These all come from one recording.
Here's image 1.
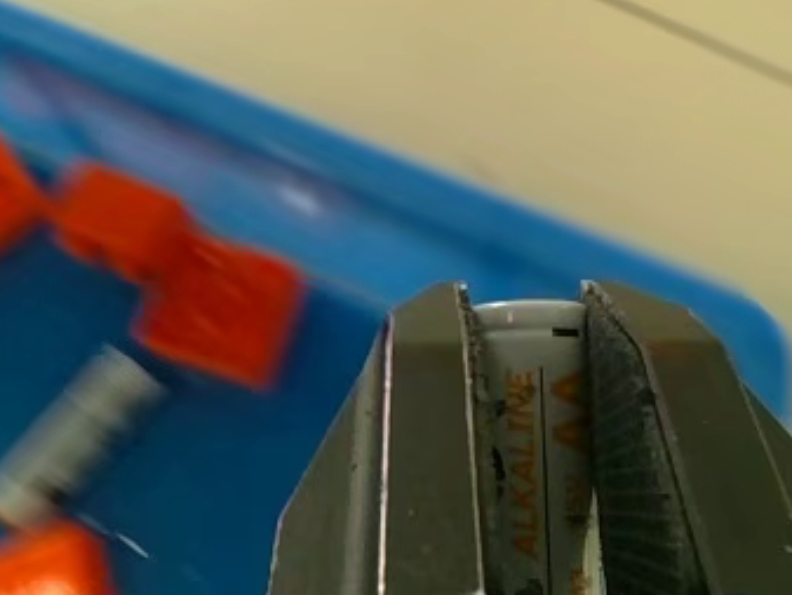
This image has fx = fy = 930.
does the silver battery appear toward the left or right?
Left

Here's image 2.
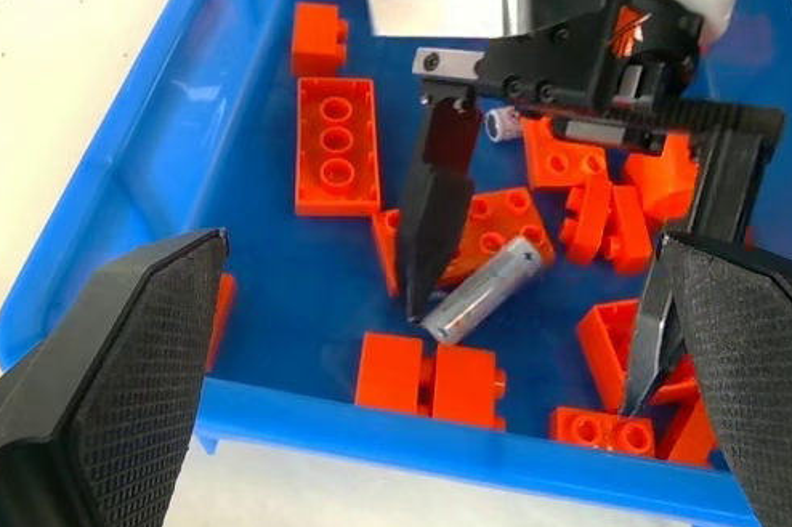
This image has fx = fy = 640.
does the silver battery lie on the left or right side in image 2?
Right

